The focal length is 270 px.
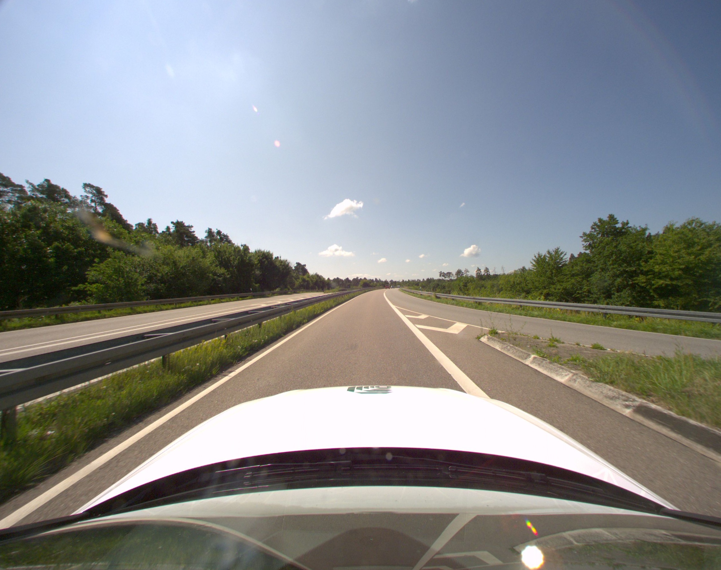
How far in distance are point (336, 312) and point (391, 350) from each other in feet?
30.7

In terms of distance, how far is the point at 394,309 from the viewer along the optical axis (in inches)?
676

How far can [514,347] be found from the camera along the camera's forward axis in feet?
19.2

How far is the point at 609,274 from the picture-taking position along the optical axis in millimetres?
23527

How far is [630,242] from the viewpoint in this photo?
2425cm

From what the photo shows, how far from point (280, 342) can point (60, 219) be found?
34811mm

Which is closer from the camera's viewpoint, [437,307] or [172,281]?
[437,307]

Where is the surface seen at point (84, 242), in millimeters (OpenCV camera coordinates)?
(-27379, -3893, 26253)

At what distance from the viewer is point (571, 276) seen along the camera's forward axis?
32168 mm

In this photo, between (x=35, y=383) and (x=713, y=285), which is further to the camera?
(x=713, y=285)

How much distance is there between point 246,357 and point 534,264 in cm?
3972

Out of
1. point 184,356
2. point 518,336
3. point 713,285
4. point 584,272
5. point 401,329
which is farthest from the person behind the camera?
point 584,272

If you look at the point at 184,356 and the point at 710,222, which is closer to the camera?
the point at 184,356

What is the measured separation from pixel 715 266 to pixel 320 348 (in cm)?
2859

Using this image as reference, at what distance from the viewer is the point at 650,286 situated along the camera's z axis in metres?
21.6

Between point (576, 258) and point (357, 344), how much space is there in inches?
1387

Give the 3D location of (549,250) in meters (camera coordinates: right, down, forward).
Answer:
(23.43, -4.15, 34.37)

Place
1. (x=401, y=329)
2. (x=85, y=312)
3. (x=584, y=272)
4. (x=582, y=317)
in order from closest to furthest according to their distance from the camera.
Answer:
(x=401, y=329)
(x=582, y=317)
(x=85, y=312)
(x=584, y=272)

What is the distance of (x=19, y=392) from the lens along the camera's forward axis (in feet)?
8.00

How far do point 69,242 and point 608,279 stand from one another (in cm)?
5086

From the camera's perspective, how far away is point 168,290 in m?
27.1

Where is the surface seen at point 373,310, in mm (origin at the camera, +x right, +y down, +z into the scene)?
(487, 1610, 16307)

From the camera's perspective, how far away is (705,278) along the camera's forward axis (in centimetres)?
1969
